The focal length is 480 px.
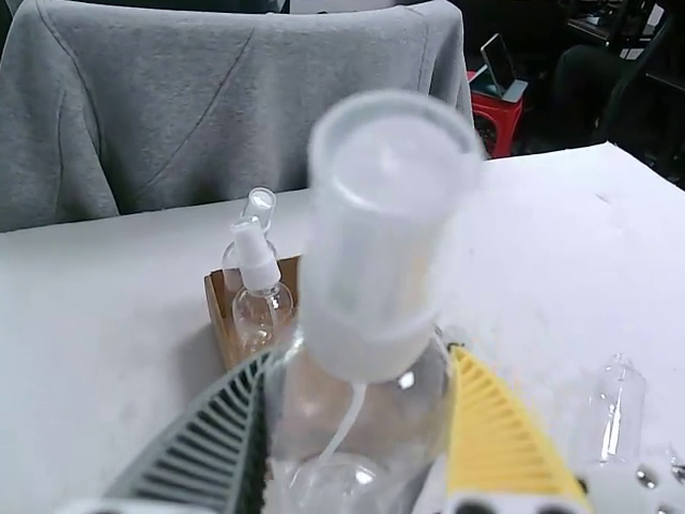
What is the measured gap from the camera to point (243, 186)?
561 millimetres

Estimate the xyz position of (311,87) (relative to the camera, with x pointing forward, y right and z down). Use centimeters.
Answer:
(52.8, -3.5, -18.7)

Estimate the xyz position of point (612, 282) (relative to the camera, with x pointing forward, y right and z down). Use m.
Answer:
(0.502, 0.278, 0.025)

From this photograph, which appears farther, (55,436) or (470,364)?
(55,436)

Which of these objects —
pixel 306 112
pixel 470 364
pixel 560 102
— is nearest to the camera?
pixel 470 364

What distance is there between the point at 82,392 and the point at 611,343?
439mm

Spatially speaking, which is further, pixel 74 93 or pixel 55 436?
pixel 74 93

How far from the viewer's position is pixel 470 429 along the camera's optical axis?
8.9cm

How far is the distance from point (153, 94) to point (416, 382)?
1.492ft

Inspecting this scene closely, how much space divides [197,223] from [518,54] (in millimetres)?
1945

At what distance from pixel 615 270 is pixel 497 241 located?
0.125m

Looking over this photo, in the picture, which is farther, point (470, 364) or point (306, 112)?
point (306, 112)

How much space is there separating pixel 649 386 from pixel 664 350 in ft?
0.170

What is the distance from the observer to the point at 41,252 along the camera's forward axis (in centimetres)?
46.8

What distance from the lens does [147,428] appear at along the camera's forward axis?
33.7cm

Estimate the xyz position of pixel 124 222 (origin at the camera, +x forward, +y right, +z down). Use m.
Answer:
(0.514, -0.233, -0.038)

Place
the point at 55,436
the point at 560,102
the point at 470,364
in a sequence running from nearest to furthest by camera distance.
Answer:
the point at 470,364 < the point at 55,436 < the point at 560,102

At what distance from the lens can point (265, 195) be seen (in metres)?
0.299

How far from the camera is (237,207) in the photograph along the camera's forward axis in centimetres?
55.3

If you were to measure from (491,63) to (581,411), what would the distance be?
4.940ft

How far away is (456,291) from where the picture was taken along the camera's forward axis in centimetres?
47.2

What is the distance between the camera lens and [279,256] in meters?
0.491

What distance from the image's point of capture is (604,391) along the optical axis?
393mm
